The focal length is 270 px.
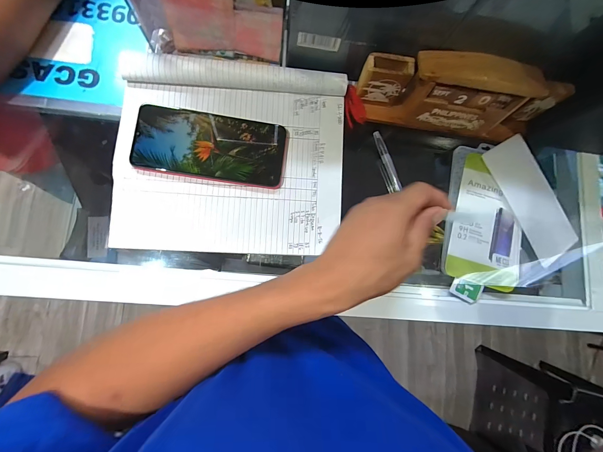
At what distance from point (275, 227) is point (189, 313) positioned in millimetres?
125

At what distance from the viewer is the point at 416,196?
242 millimetres

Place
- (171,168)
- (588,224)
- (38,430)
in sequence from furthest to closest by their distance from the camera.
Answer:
(588,224), (171,168), (38,430)

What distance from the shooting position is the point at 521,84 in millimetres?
283

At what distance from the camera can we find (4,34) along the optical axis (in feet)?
0.906

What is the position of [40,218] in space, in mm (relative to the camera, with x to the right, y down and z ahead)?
(-1143, -34, 1194)

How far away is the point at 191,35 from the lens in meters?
0.291

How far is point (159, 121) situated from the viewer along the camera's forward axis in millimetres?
295

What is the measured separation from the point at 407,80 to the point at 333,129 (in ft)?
0.304

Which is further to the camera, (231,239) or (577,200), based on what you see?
(577,200)

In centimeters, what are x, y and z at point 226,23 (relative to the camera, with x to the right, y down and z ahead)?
(-7.4, -20.2, 27.1)

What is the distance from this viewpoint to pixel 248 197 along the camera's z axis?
30.9cm

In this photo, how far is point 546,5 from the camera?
424mm

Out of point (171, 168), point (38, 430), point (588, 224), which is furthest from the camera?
point (588, 224)

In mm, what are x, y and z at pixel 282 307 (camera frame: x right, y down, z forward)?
(-16, 68, 228)

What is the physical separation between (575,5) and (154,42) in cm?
58.4

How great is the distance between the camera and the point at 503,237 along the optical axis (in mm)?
336

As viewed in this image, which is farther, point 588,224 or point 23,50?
point 588,224

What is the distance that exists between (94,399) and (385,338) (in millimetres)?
1361

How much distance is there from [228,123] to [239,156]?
1.59 inches

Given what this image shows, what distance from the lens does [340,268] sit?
22.9 cm

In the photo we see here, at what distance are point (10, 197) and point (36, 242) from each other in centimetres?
24.9
